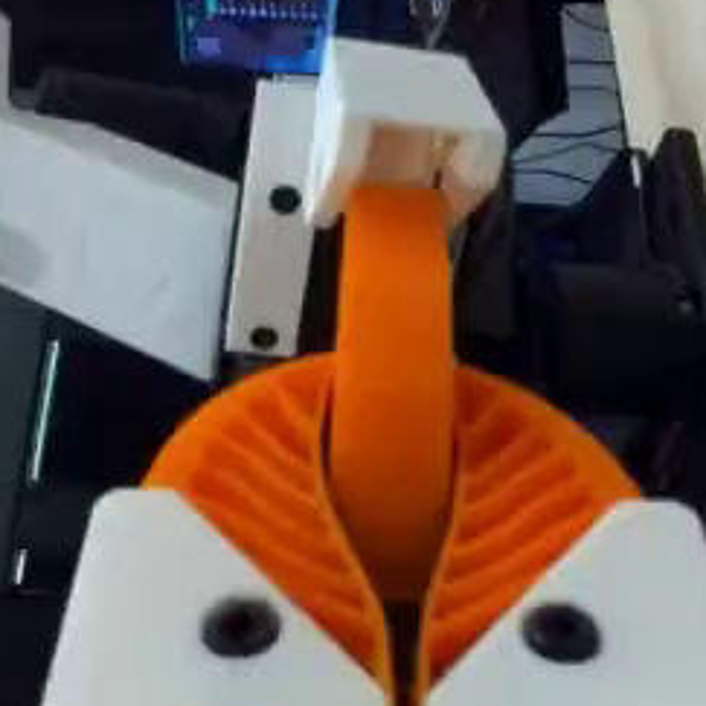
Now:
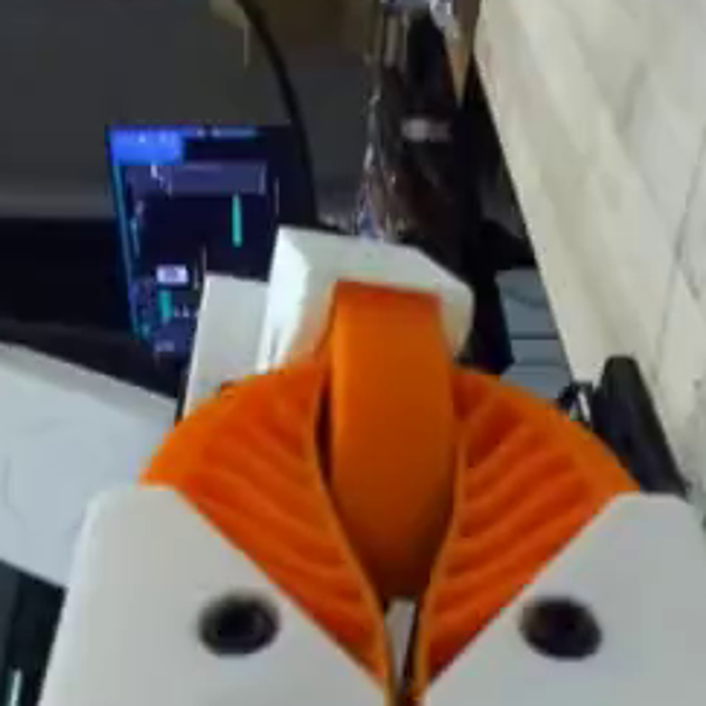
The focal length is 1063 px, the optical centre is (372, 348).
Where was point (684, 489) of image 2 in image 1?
out of view
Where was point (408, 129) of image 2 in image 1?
out of view
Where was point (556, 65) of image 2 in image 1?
out of view
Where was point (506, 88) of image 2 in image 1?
out of view
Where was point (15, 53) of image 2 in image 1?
out of view
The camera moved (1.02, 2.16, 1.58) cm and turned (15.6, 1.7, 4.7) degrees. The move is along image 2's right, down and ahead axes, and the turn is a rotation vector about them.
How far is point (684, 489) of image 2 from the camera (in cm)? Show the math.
In image 1: out of view, so can't triangulate
Depth by eye ~ 41.9 cm
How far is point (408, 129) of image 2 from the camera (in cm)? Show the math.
In image 1: out of view, so can't triangulate
Depth by eye ~ 91.0 cm
